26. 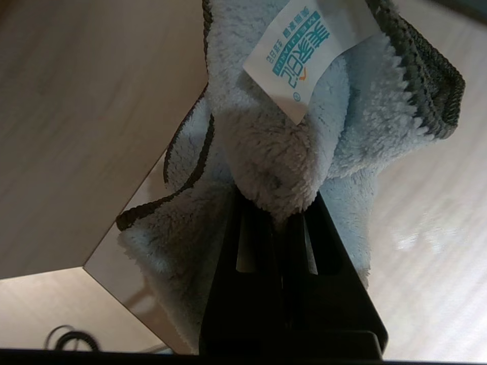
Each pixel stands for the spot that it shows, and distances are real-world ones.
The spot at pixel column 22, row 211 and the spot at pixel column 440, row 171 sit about 253 millimetres from each other.
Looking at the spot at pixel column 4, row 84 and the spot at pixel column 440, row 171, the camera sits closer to the spot at pixel column 4, row 84.
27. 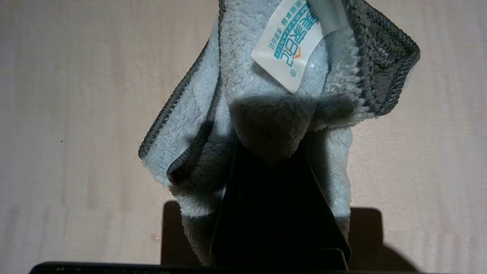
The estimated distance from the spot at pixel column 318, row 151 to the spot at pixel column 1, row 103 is 235 millimetres.
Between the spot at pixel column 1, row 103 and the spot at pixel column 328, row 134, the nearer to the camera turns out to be the spot at pixel column 328, row 134.
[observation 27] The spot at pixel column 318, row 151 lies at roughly 126 millimetres from the camera.
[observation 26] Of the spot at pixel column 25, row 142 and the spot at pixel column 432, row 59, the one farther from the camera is the spot at pixel column 25, row 142.
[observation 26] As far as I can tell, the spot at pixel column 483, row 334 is 202 millimetres from the camera.
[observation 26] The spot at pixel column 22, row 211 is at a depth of 171 millimetres.
